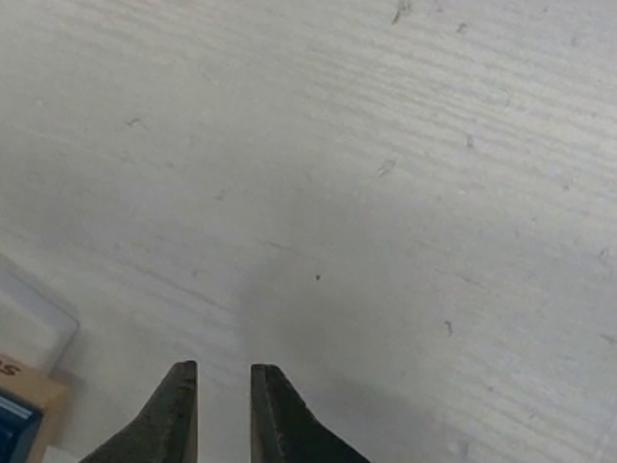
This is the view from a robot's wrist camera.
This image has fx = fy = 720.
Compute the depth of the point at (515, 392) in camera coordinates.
17.8 cm
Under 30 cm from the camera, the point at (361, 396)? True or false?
True
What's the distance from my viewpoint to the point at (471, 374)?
17.8 cm
